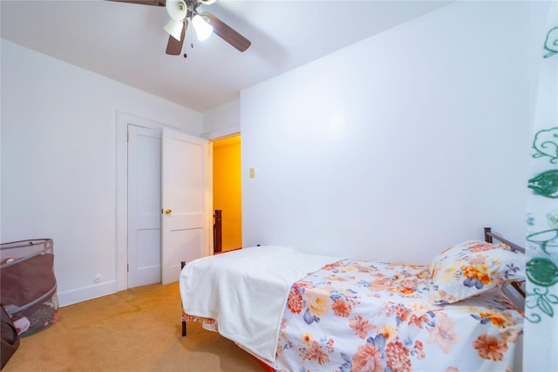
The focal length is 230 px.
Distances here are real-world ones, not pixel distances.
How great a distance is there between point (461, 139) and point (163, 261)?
3370 millimetres

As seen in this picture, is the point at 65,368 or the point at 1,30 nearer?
the point at 65,368

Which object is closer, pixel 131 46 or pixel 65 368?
pixel 65 368

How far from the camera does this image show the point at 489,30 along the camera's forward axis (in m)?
1.60

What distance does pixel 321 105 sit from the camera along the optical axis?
232 centimetres

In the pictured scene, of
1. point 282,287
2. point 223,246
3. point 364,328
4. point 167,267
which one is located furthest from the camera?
point 223,246

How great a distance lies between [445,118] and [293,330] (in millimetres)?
1808

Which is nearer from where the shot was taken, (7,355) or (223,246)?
(7,355)

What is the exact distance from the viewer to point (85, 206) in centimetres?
254

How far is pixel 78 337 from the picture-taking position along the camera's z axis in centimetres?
180

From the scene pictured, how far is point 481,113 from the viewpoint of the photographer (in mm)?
1612

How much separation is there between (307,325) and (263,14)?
2172mm

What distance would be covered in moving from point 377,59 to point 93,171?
3.16 meters

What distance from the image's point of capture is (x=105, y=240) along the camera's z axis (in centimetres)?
269

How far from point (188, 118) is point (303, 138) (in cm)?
216

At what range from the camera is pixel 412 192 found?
1.83 metres

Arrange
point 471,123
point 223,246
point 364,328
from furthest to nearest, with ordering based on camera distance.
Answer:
point 223,246
point 471,123
point 364,328

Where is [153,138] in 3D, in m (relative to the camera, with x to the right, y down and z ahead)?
(-1.73, -0.65, 3.21)

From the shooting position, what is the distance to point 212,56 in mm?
2295

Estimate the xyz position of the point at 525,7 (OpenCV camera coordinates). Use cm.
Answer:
(159, -116, 150)

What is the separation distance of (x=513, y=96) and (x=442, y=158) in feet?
1.80

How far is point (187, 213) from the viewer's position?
131 inches

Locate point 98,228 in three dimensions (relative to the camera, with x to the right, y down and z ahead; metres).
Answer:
(-2.05, 0.49, 2.63)
